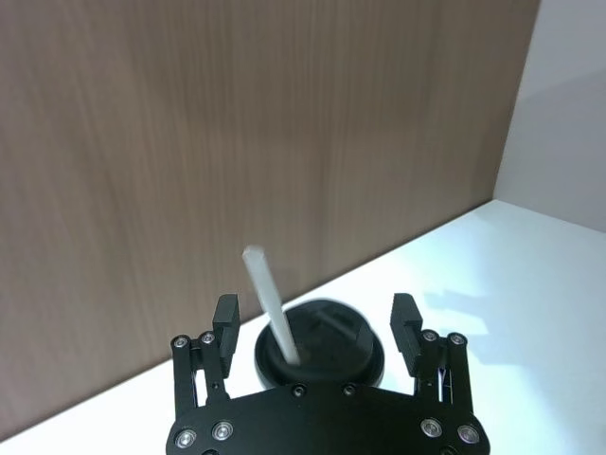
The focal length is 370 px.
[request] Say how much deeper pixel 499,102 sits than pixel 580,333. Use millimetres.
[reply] 200
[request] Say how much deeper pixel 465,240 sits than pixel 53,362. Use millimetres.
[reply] 351
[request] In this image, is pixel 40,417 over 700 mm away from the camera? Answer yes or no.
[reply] No.
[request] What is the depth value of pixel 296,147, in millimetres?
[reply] 374
